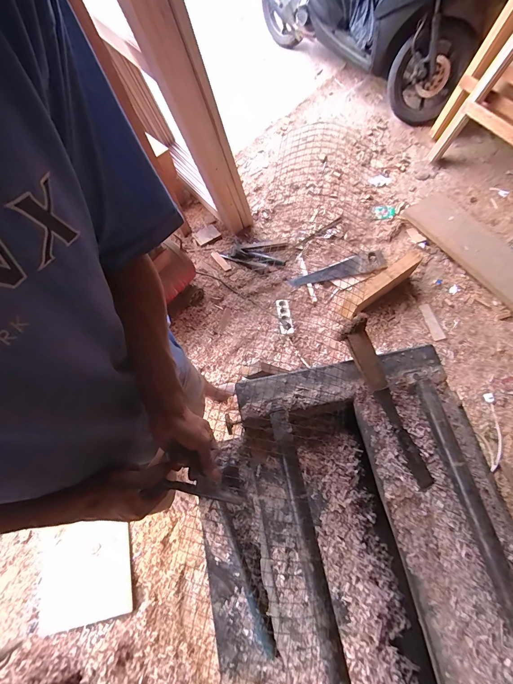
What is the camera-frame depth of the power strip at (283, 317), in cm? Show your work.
Opposite edges: (282, 299), (288, 335)
Physical span across the view ~ 17.4 cm
Span in pixels = sqrt((288 - 282)**2 + (335 - 299)**2) = 36 px
Focal length ~ 300 px
Depth = focal length * physical span / span in pixels = 300 * 17.4 / 36 = 145.0 cm
